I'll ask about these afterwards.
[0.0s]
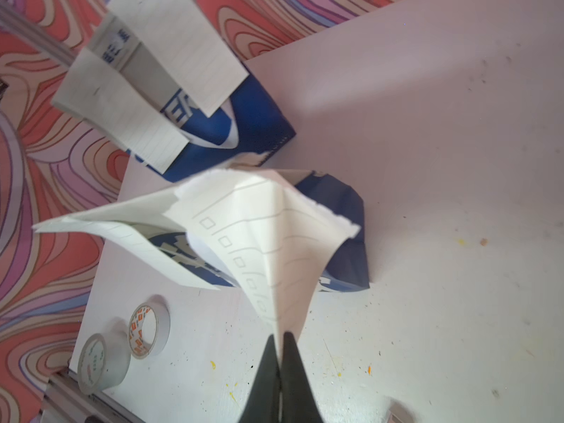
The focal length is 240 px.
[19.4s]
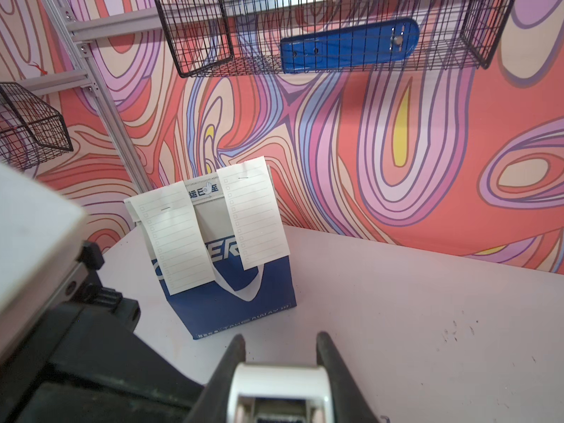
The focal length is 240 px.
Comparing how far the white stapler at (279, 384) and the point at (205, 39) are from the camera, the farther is the point at (205, 39).
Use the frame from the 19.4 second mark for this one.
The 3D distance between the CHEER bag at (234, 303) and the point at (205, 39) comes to 18.9 inches.
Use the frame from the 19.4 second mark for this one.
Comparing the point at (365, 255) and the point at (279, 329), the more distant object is the point at (365, 255).
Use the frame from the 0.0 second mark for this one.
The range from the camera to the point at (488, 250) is 10.2 inches.
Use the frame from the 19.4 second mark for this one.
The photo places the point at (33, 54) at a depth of 20.4 inches.
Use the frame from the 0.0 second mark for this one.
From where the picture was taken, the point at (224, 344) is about 15.2 inches away.
